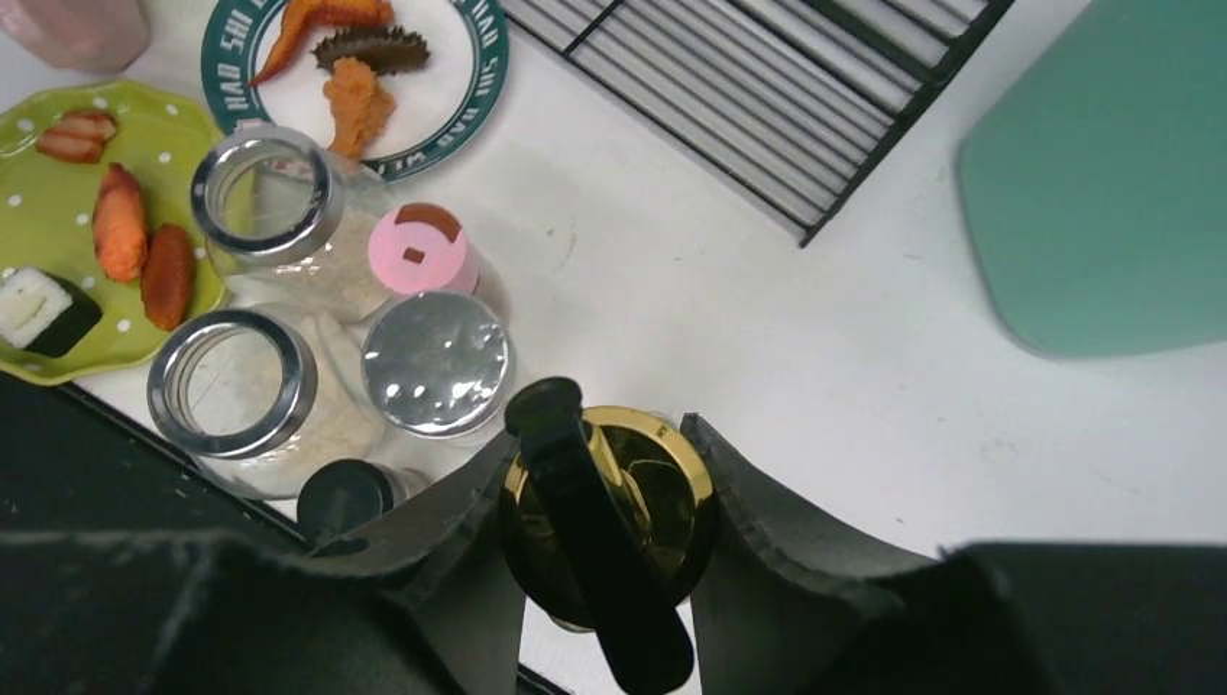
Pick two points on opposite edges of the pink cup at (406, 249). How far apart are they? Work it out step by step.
True span ≈ 5.0 cm
Opposite edges: (368, 249), (475, 249)
Span in pixels = 475 - 368 = 107 px
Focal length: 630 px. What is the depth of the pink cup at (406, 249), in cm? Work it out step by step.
Depth = focal length × true span / span in pixels = 630 × 5.0 / 107 = 29.4 cm
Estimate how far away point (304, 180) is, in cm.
30.5
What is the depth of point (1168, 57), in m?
0.267
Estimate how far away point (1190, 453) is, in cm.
40.1
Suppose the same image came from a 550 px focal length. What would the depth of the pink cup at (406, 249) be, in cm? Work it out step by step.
Depth = focal length × true span / span in pixels = 550 × 5.0 / 107 = 25.7 cm
